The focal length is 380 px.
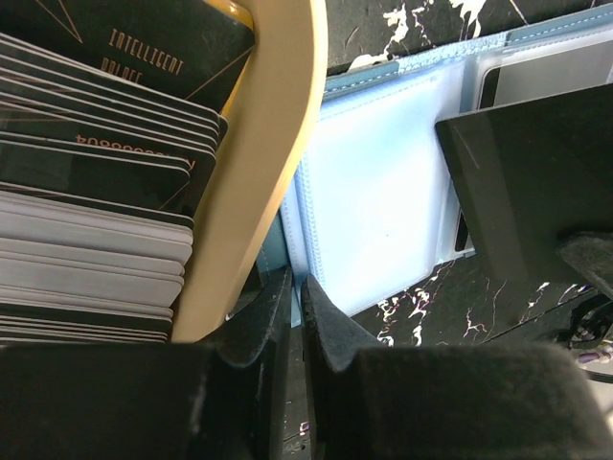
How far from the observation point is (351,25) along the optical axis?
10.8 centimetres

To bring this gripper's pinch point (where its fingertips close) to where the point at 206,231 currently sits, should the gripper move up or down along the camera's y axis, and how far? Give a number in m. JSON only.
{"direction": "up", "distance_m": 0.019}

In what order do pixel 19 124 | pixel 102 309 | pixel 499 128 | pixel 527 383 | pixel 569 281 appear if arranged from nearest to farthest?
1. pixel 527 383
2. pixel 19 124
3. pixel 102 309
4. pixel 499 128
5. pixel 569 281

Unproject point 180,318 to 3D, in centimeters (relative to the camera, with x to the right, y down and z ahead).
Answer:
(-3.6, 2.6, 11.2)

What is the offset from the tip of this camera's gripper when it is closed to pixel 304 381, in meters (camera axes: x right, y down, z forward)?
(0.004, 0.063, 0.057)

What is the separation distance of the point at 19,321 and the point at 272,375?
0.07m

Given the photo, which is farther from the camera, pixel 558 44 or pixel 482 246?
pixel 482 246

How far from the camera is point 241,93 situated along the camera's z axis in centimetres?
8.9

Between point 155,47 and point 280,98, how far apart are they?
29mm

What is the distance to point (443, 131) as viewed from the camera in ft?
0.43

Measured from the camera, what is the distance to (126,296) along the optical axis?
103 mm

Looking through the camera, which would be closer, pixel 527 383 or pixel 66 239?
pixel 527 383

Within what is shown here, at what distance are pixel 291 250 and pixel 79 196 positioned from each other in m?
0.07

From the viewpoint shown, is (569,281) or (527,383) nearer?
(527,383)

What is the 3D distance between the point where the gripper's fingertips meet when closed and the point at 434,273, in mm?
87

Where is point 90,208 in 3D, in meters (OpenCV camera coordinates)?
(-0.048, -0.006, 0.086)

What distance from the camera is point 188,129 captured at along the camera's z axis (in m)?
0.08

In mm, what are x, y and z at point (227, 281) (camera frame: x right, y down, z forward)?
(-17, 12, 91)

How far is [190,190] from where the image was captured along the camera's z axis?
94mm

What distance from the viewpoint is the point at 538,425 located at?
2.9 centimetres

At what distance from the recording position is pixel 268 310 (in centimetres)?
10.2

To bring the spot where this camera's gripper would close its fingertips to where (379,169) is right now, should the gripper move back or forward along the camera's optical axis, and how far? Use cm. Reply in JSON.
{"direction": "back", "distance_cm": 2.0}

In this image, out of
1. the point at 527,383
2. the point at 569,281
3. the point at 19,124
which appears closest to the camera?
the point at 527,383

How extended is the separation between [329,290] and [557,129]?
0.313 feet

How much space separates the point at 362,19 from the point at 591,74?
9.6cm

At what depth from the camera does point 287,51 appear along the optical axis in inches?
2.88

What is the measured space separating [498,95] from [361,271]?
0.268ft
